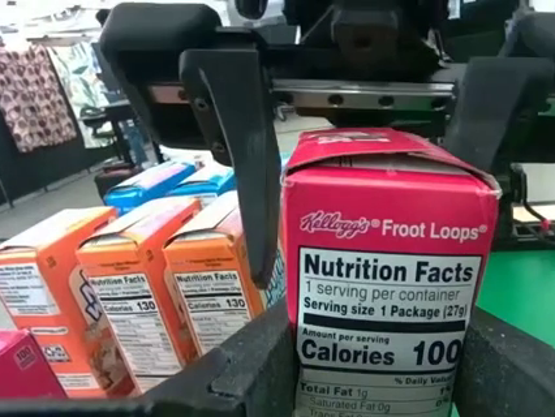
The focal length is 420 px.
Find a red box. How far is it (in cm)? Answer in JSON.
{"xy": [391, 206], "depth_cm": 7.9}
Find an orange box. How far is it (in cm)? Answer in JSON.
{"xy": [33, 269], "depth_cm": 23.8}
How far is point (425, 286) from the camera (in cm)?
8.2
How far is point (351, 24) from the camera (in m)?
0.15
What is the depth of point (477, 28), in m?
0.44
